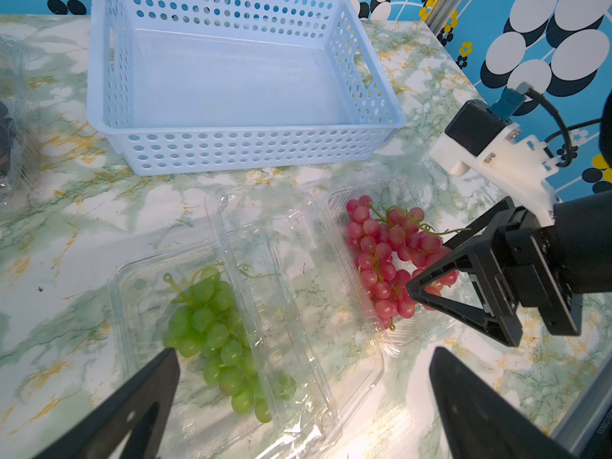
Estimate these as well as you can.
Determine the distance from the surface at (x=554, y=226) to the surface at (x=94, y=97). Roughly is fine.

The distance is about 37 centimetres.

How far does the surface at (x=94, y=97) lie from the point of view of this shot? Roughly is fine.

Approximately 22 centimetres.

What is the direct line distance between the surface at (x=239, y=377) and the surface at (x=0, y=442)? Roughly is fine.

Estimated: 17 centimetres.

